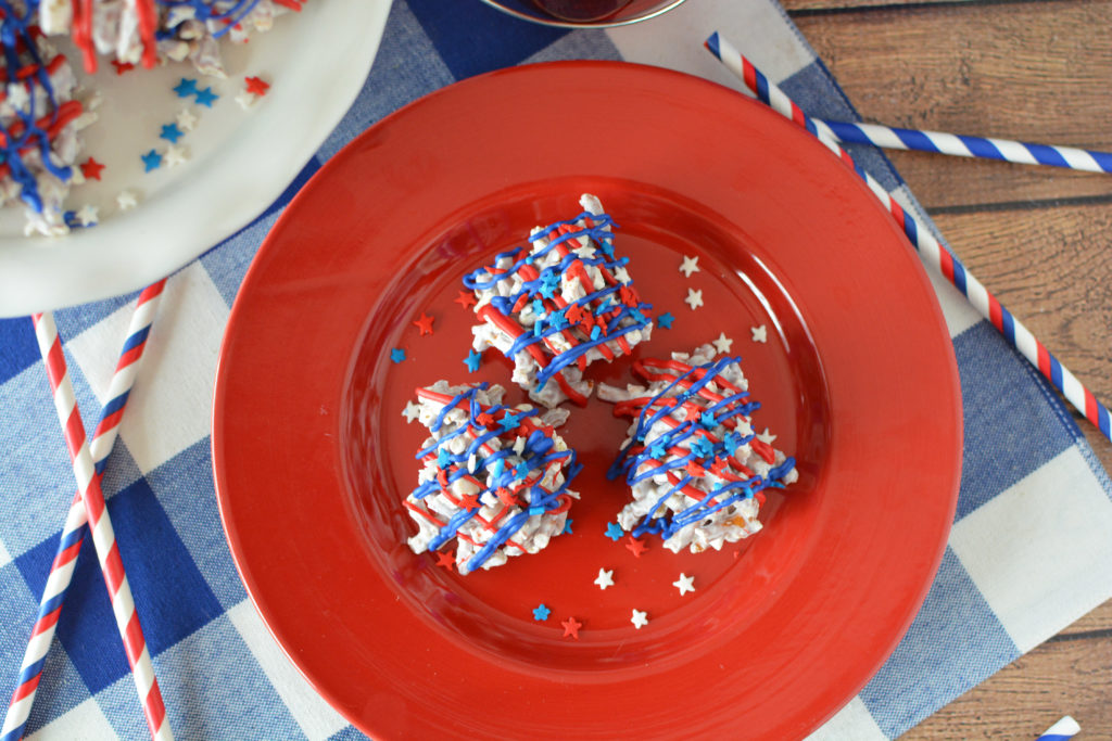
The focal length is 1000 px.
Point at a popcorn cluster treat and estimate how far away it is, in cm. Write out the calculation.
Location: (559, 306)
Edges: (526, 390), (599, 203)
Apparent size = sqrt((599 - 526)^2 + (390 - 203)^2) = 201 px
True size ≈ 5.6 cm
Depth = focal length * true size / apparent size = 1000 * 5.6 / 201 = 27.9 cm
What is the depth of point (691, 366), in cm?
28.7
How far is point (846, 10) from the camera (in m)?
0.32
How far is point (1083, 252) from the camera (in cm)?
32.8
